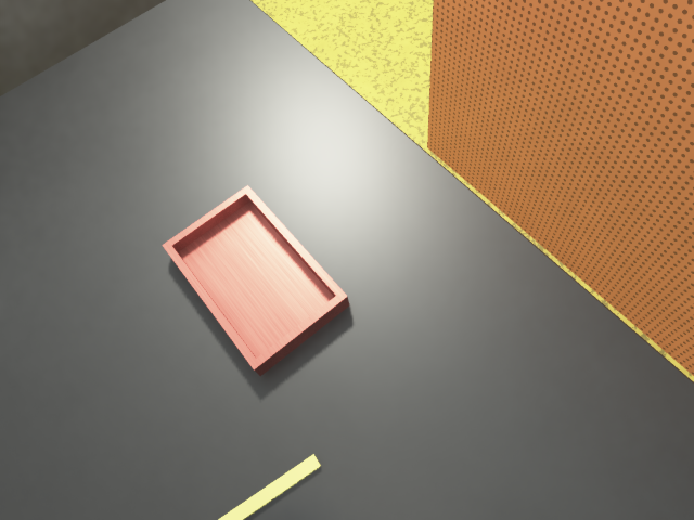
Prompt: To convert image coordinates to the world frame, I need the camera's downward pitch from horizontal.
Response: 62 deg

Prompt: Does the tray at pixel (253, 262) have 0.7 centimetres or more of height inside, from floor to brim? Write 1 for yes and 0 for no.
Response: 1

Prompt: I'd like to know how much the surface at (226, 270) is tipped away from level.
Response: 0 deg

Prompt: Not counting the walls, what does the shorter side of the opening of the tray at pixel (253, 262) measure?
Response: 6.9 centimetres

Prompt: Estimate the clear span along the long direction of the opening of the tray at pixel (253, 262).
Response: 11.6 centimetres

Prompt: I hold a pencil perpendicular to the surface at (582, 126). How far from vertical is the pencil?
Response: 90 deg

